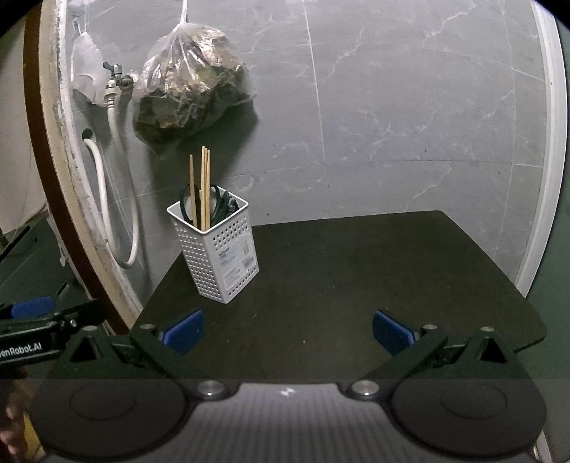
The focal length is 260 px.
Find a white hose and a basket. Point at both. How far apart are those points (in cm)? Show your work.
White hose: pixel (111, 116), depth ≈ 45.4 cm
Basket: pixel (220, 258), depth ≈ 41.0 cm
Difference in the image plane ≈ 43.4 cm
Depth difference = 45.4 − 41.0 = 4.4 cm
Total distance = √(difference in the image plane² + depth difference²) = √(43.4² + 4.4²) = 43.6 cm
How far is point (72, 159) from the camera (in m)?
0.500
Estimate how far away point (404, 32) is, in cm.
42.9
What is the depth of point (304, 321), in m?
0.384
